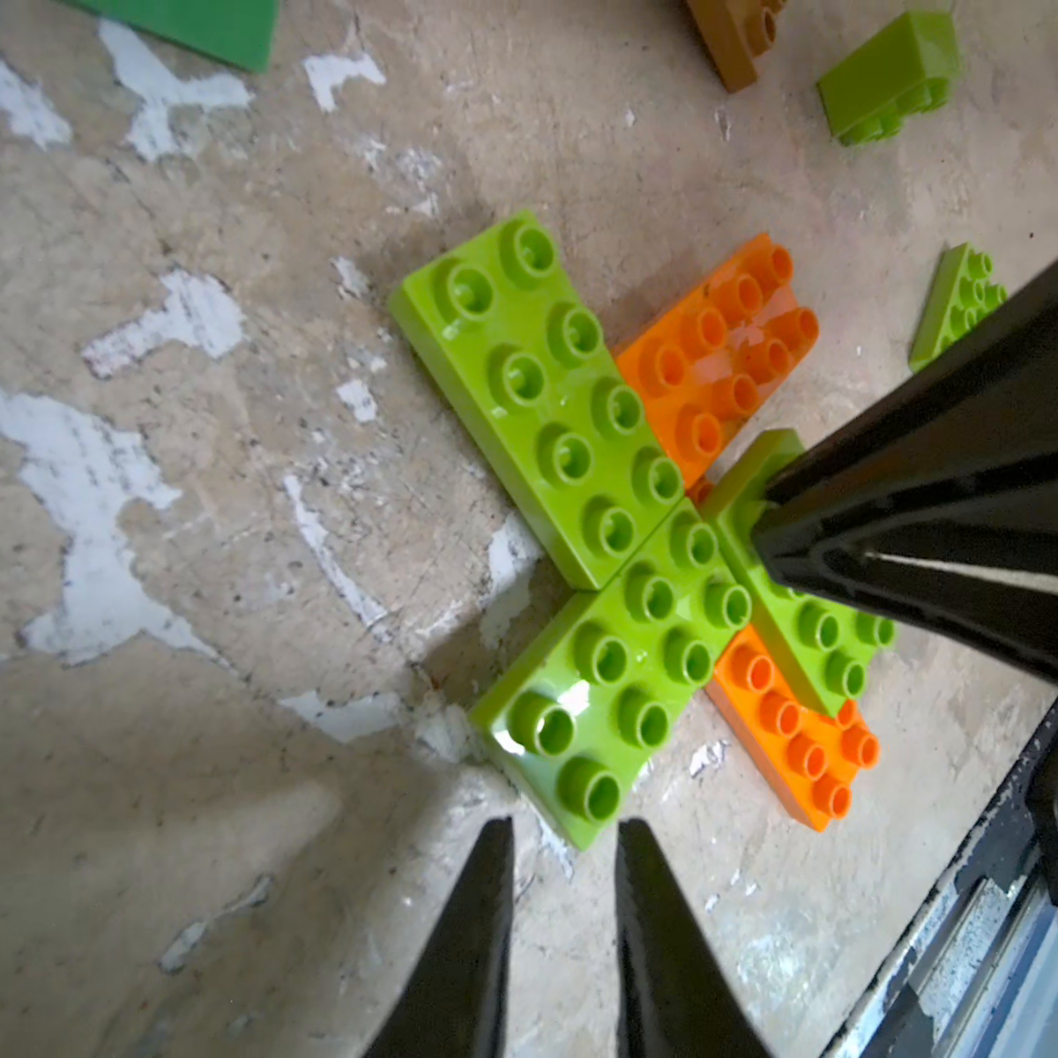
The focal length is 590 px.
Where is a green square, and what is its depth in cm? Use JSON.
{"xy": [498, 324], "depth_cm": 10.7}
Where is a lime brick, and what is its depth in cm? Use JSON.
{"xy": [821, 637], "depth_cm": 14.9}
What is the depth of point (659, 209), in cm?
15.8
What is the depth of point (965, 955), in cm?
22.2
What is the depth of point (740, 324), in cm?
14.5
